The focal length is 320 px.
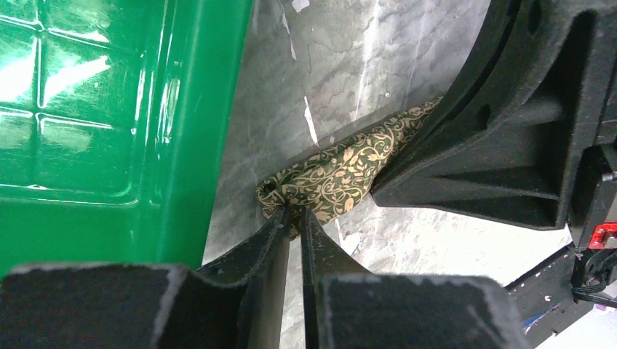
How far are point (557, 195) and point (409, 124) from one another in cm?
6.6

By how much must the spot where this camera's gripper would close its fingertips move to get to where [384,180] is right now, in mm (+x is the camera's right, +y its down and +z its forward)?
(44, -15, 4)

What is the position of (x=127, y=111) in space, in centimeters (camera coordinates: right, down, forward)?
(-6.5, -2.3, 11.2)

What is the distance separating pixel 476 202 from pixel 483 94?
0.195 ft

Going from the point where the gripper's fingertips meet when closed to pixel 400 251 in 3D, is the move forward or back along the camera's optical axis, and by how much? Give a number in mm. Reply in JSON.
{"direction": "forward", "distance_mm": 53}

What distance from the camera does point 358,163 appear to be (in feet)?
0.481

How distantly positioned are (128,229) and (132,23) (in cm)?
7.5

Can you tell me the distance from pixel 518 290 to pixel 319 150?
259 mm

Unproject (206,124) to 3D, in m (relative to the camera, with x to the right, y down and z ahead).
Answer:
(-0.029, -0.015, 0.090)

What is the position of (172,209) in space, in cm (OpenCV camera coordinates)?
(-4.2, 1.0, 9.7)

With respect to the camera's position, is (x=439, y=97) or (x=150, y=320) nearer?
(x=150, y=320)

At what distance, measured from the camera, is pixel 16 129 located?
10.2cm

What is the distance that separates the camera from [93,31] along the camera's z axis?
10.1 cm

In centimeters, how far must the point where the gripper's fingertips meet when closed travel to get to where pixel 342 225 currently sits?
3.7

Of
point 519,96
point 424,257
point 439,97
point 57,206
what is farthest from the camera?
point 424,257

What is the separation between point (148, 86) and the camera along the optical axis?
0.367 ft

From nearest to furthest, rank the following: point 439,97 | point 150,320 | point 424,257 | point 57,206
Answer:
point 150,320, point 57,206, point 439,97, point 424,257

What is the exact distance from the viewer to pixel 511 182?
0.121m

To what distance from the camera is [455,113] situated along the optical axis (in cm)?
12.0

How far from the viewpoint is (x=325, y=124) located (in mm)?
149

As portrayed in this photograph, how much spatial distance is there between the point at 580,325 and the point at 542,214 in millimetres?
378

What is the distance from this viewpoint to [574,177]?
0.336 ft

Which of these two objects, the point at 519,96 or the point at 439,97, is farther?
the point at 439,97

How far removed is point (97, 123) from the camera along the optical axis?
0.360 ft

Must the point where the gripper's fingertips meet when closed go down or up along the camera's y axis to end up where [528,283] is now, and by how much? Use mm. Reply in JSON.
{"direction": "down", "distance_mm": 83}

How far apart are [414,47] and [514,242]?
195mm

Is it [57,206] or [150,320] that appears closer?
[150,320]
